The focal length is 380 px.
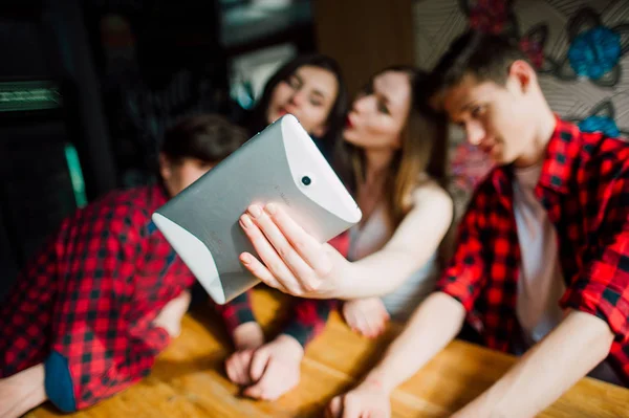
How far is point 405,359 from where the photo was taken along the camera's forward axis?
0.57 meters

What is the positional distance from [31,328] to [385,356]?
2.28ft

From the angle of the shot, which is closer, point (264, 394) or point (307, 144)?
point (307, 144)

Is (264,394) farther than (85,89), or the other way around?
(85,89)

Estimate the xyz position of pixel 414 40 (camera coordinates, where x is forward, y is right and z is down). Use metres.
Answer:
(1.15, 0.31, -0.52)

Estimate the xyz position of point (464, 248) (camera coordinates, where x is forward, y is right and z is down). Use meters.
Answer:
(0.77, 0.31, 0.08)

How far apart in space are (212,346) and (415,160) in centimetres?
55

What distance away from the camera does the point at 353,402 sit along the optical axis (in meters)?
0.48

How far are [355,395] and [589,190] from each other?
0.50 meters

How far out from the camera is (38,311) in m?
0.76

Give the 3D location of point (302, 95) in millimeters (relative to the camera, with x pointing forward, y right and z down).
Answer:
(888, -28, -268)

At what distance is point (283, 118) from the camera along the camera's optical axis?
0.38 metres

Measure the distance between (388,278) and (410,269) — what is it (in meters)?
0.08

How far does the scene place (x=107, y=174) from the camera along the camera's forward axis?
1513 millimetres

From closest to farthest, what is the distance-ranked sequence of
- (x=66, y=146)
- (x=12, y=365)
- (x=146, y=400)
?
(x=146, y=400)
(x=12, y=365)
(x=66, y=146)

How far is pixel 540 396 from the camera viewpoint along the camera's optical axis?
0.46 meters

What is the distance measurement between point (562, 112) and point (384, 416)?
0.89 metres

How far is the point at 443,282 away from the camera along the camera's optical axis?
0.71 metres

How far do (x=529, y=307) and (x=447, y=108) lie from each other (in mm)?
441

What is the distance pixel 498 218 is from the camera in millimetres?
769

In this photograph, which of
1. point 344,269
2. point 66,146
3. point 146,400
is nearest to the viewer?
point 344,269

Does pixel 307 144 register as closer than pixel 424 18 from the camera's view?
Yes

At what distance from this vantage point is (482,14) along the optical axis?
1031 millimetres
